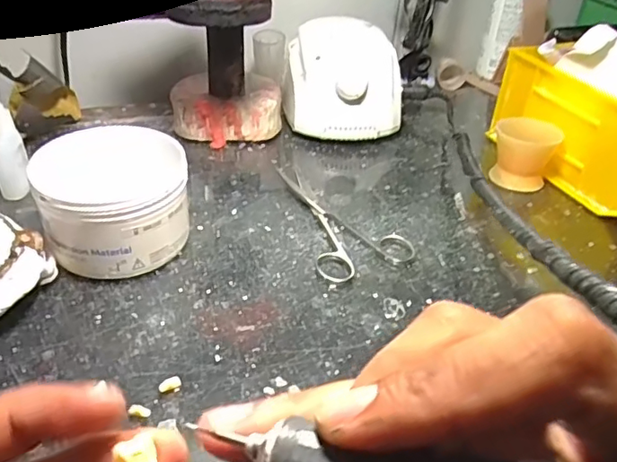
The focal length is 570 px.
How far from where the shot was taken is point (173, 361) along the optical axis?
0.993 ft

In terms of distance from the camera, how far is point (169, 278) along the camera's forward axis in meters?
0.354

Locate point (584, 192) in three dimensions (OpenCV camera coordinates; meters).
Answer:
(0.221, -0.031, 0.454)

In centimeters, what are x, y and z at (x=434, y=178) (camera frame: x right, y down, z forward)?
(10.6, -4.4, 47.6)

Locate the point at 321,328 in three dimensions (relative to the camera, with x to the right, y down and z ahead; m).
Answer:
(0.007, 0.057, 0.329)

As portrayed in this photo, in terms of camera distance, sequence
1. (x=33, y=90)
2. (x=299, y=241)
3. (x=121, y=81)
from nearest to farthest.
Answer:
1. (x=299, y=241)
2. (x=33, y=90)
3. (x=121, y=81)

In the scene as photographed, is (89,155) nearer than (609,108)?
Yes

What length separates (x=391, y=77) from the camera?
502 millimetres

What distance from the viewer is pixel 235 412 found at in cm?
13.7

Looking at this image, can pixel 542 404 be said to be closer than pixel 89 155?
Yes

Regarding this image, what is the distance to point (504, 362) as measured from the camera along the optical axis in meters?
0.101

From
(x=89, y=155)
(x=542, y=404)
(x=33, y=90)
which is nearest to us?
(x=542, y=404)

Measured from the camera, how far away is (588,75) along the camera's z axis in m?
0.443

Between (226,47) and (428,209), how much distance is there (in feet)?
0.713

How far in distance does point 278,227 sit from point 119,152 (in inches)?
4.69

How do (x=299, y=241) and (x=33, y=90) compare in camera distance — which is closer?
(x=299, y=241)

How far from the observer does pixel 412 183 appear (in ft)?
1.540

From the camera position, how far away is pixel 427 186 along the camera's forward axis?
0.465 meters

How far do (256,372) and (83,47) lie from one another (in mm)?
395

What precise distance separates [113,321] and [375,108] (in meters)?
0.291

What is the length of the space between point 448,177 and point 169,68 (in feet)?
1.016

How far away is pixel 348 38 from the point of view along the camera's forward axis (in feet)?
1.707

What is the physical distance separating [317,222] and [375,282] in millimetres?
72
